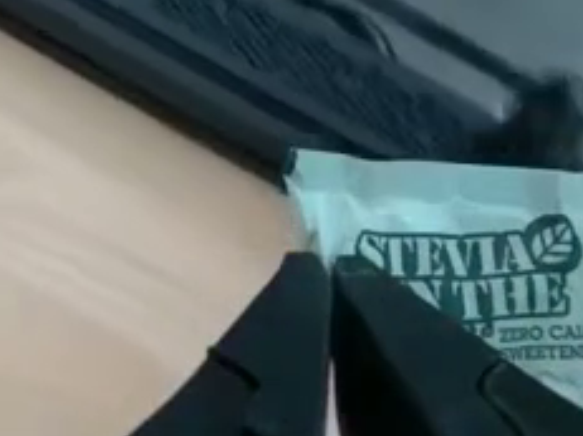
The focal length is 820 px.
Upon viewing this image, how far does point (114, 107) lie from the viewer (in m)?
0.236

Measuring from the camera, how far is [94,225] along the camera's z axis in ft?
0.706

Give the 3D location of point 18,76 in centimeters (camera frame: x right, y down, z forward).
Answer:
(-7.8, -4.1, 22.8)

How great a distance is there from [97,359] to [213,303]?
0.115ft

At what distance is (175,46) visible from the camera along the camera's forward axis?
243mm

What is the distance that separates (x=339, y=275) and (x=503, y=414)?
3.5 centimetres

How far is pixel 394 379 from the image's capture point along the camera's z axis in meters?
0.073

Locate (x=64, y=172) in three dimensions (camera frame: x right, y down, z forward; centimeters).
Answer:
(-6.2, -1.3, 21.9)

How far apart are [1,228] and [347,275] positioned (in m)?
0.134

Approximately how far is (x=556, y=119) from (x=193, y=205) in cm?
11.8

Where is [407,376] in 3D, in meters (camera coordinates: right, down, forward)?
(0.010, 0.013, 0.072)

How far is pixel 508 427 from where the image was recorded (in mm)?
64

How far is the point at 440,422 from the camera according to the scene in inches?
2.54

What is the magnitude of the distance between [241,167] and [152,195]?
3.0 centimetres

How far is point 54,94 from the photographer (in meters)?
0.230

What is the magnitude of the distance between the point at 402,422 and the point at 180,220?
161 mm

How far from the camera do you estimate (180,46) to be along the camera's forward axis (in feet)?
0.798

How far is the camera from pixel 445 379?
0.234 ft
